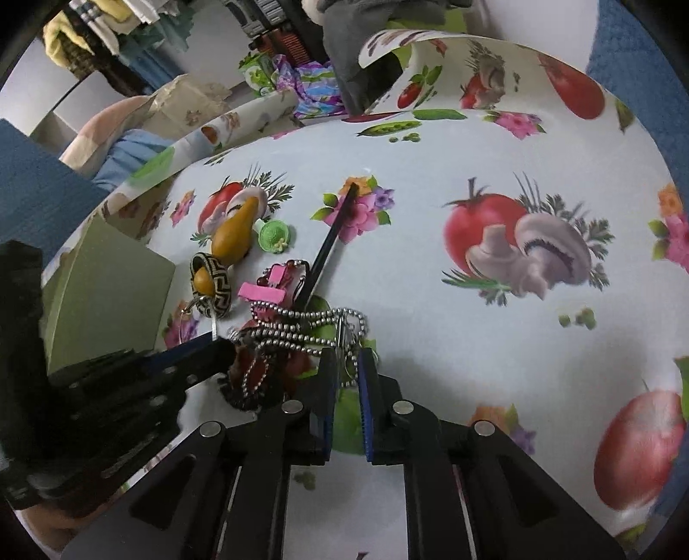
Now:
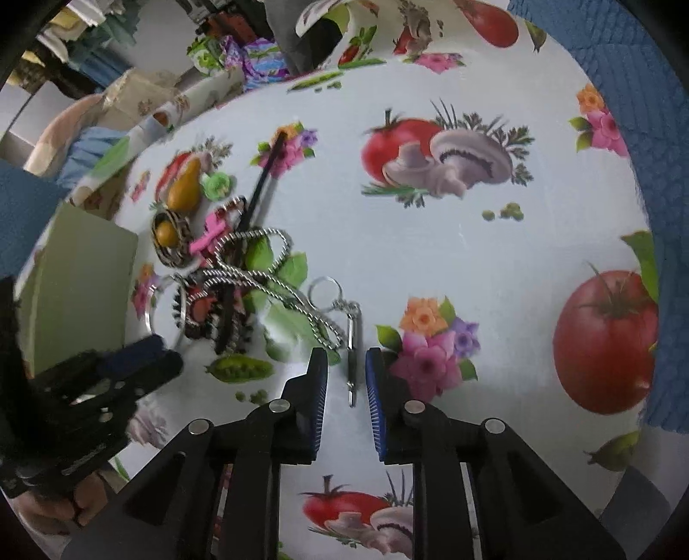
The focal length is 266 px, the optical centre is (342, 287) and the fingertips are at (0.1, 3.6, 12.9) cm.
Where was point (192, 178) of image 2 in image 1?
[244, 221]
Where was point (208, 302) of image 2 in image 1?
[261, 369]
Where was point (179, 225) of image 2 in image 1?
[217, 277]
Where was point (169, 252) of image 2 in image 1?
[206, 300]
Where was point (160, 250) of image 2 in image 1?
[197, 295]
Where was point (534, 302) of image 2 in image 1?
[589, 414]
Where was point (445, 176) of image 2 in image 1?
[528, 271]
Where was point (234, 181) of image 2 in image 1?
[294, 233]
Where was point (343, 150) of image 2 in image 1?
[421, 220]
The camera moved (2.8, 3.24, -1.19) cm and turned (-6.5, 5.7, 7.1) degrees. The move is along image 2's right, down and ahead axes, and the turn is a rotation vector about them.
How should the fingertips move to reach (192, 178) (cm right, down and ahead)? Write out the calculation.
Match in image 1: (244, 221)
Lens distortion: too large to triangulate
Depth by eye: about 18.5 cm
Right of the camera: about -12.7 cm
Down from the camera: about -9.2 cm
Offset = (right, down, depth) - fingertips = (-12.7, -9.2, 18.5) - (0.1, 3.6, 12.9) = (-12.8, -12.8, 5.6) cm
Would the fingertips close on that exact spot? no
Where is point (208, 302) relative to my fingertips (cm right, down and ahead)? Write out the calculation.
Match in image 1: (261, 369)
Lens distortion: too large to triangulate
Depth by eye: about 16.3 cm
Right of the camera: about -9.1 cm
Down from the camera: about 1.0 cm
Offset = (right, down, depth) - fingertips = (-9.1, 1.0, 16.3) - (0.1, 3.6, 12.9) = (-9.2, -2.6, 3.4) cm
Would the fingertips close on that exact spot? no
